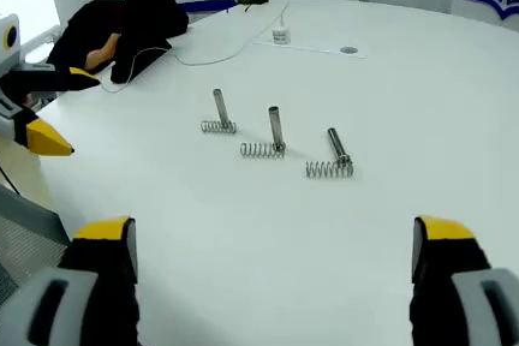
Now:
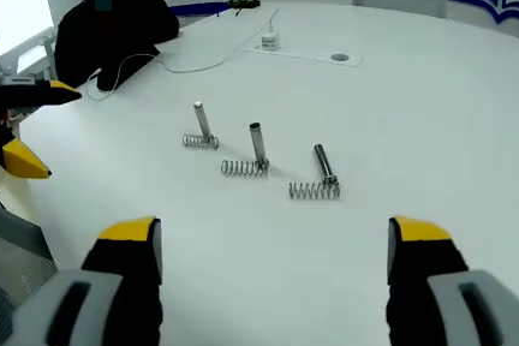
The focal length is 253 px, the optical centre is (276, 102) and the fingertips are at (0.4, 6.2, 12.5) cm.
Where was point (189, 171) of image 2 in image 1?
[206, 154]
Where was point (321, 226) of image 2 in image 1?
[336, 202]
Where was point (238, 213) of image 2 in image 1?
[257, 191]
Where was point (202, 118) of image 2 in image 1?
[220, 104]
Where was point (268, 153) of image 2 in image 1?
[284, 135]
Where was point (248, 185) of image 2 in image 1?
[265, 166]
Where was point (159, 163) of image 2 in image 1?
[177, 148]
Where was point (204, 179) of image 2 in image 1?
[222, 161]
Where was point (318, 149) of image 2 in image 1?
[331, 132]
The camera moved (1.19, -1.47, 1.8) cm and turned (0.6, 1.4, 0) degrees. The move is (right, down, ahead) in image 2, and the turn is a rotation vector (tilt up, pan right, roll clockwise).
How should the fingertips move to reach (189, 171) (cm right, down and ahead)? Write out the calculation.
Match in image 1: (206, 154)
Lens distortion: too large to triangulate
Depth ≈ 28.8 cm
Right of the camera ≈ -10.6 cm
Down from the camera ≈ 8.4 cm
From the fingertips = (right, down, depth) - fingertips = (-10.6, 8.4, 28.8) - (0.4, 6.2, 12.5) = (-11.0, 2.2, 16.3) cm
Between the fingers? no
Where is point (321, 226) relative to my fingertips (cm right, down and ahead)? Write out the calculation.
Match in image 1: (336, 202)
Lens distortion: too large to triangulate
Depth ≈ 21.2 cm
Right of the camera ≈ 4.2 cm
Down from the camera ≈ 11.5 cm
From the fingertips = (right, down, depth) - fingertips = (4.2, 11.5, 21.2) - (0.4, 6.2, 12.5) = (3.8, 5.3, 8.7) cm
Between the fingers? no
